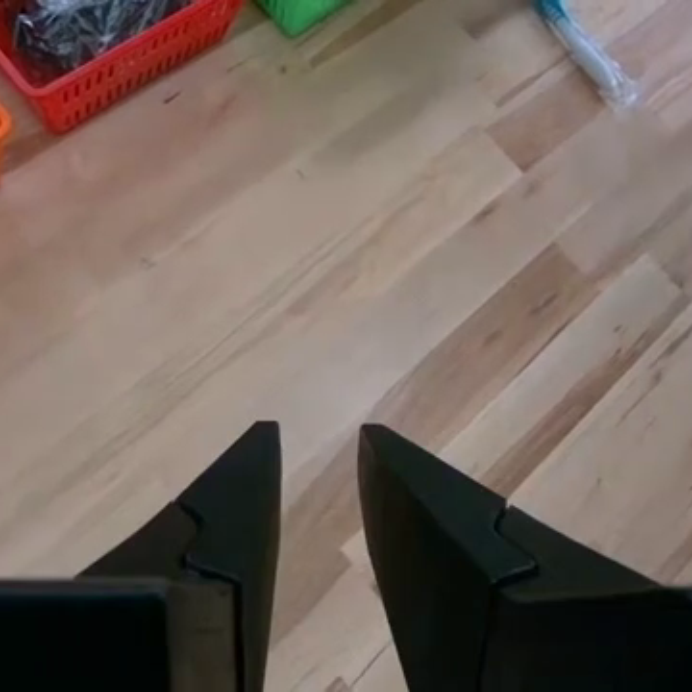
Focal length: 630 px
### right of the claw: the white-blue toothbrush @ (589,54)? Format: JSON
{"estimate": true}

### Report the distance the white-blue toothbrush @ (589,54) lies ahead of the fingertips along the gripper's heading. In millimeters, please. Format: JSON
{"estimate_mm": 373}

